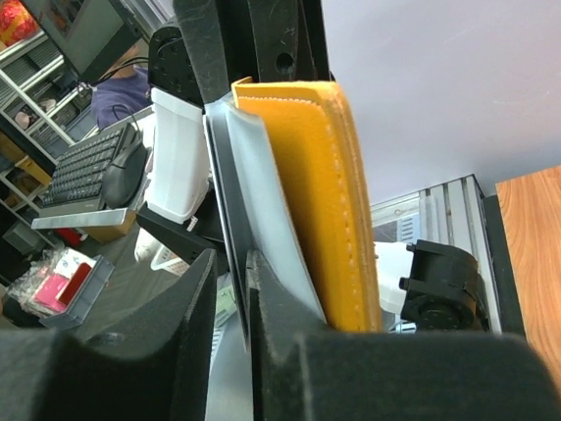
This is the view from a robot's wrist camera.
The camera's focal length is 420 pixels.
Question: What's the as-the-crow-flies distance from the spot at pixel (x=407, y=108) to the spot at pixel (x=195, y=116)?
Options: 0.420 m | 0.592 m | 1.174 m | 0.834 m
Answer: 0.420 m

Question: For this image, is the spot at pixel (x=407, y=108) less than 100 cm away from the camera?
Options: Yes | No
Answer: Yes

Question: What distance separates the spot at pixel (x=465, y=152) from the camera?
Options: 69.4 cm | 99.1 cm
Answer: 69.4 cm

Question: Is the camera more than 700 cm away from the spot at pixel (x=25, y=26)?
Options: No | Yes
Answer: No

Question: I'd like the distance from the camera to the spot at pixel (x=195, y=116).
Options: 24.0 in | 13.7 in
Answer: 13.7 in

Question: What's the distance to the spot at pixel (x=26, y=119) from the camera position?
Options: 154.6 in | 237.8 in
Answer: 154.6 in

